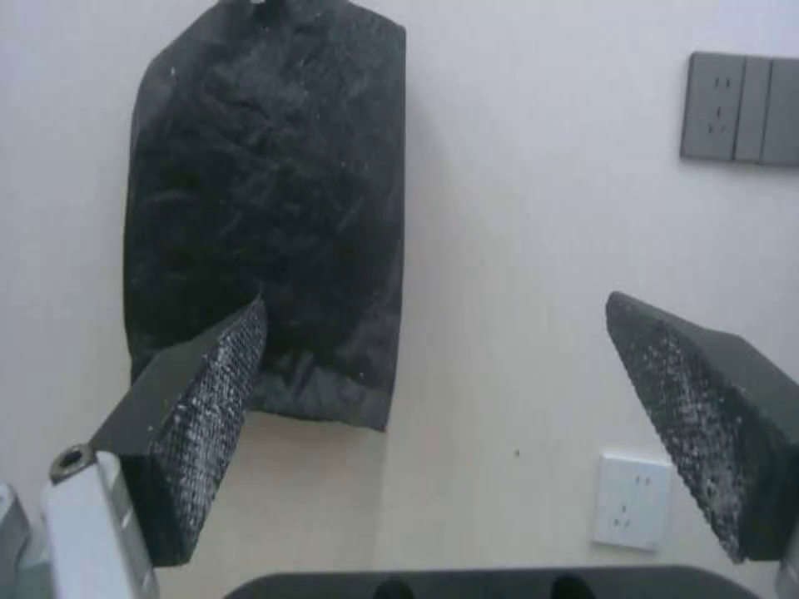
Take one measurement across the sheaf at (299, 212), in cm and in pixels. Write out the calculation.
Actual span ~ 28.7 cm
Opposite edges: (126, 204), (404, 217)
Span in the image = sqrt((404 - 126)**2 + (217 - 204)**2) = 278 px
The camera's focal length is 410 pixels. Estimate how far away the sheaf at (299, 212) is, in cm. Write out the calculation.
Depth = focal length * actual span / span in the image = 410 * 28.7 / 278 = 42.3 cm
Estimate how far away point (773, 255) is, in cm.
45.0
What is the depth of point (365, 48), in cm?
39.0
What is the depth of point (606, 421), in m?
0.488
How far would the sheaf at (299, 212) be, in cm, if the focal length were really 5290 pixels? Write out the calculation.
Depth = focal length * actual span / span in the image = 5290 * 28.7 / 278 = 546.1 cm
